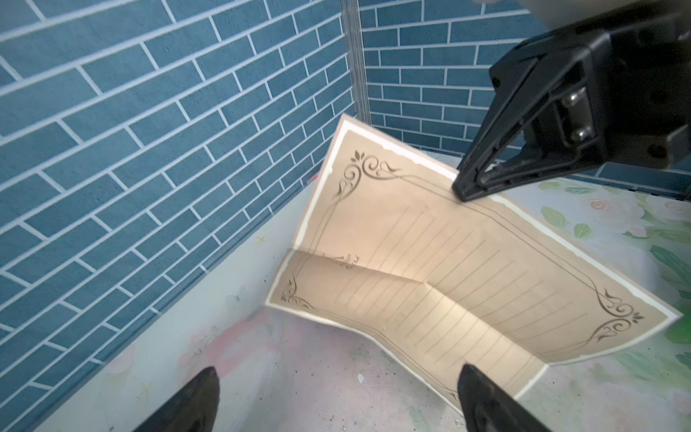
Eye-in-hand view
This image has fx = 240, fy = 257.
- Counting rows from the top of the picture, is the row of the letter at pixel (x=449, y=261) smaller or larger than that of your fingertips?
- Smaller.
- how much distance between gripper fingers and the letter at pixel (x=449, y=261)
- 0.14 m.
